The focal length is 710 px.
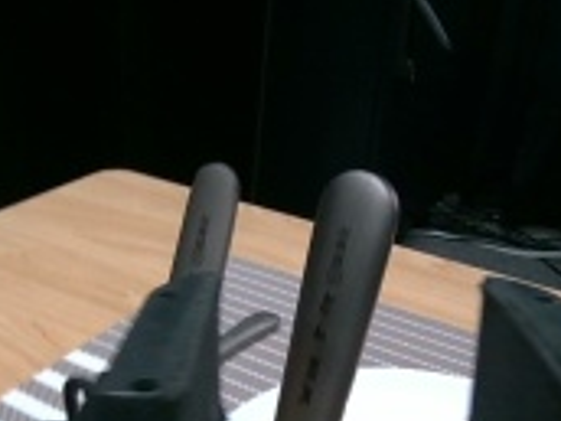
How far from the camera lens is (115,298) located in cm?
46.6

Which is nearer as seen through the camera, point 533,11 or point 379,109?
point 379,109

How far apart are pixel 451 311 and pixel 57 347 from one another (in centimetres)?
25.1

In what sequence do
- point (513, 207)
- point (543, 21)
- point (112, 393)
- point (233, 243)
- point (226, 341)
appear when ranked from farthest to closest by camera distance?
point (513, 207) → point (543, 21) → point (233, 243) → point (226, 341) → point (112, 393)

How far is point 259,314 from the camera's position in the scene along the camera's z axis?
0.444 metres

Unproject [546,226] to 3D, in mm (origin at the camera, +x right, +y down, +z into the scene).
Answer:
(782, 50, 2077)

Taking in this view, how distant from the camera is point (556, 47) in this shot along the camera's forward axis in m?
1.946

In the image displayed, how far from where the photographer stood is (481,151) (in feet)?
7.114

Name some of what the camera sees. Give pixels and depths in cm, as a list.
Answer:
- upright utensil handle (318, 383): 9.7 cm

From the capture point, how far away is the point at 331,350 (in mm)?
95

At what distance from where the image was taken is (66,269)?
1.631 ft

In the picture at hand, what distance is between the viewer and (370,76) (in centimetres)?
154.6

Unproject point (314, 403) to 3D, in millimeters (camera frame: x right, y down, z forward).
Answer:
(5, 27, 97)

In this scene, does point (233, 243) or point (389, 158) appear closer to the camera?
point (233, 243)

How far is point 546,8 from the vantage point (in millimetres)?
1945

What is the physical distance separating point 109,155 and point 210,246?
4.999 feet

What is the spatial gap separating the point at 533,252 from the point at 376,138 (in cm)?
67.8

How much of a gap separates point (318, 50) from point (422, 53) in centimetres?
26.7
